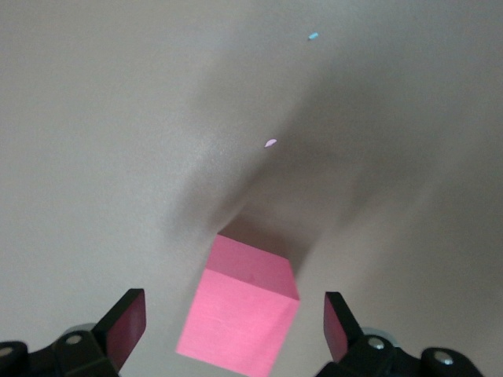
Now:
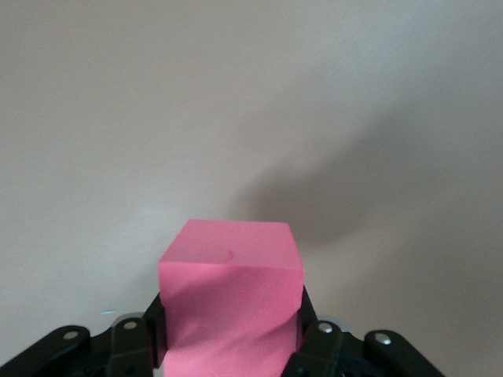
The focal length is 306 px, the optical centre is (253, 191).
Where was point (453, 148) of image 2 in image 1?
out of view
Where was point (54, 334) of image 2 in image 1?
on the gripper
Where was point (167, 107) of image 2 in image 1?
out of view
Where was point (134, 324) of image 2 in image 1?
on the gripper
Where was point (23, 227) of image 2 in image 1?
out of view
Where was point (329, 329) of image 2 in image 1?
on the gripper
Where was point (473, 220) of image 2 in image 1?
out of view
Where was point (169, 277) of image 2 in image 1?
moved
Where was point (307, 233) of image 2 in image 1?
out of view
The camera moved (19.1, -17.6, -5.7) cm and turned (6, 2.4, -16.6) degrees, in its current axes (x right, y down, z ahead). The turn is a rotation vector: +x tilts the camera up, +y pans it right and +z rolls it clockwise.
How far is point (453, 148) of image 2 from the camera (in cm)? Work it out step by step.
Match in image 1: out of view, so can't triangulate
Depth: about 26.0 cm
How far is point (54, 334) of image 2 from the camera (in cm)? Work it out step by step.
Match in image 1: it moves with the camera, so can't triangulate
Depth: about 10.4 cm
